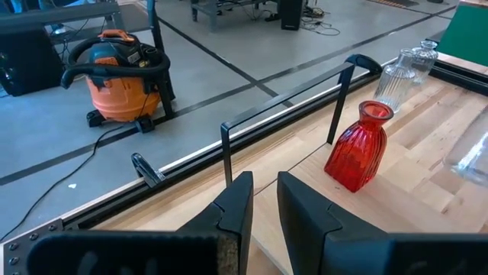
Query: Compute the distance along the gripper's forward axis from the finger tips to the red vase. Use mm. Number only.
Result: 186
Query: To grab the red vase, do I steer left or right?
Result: right
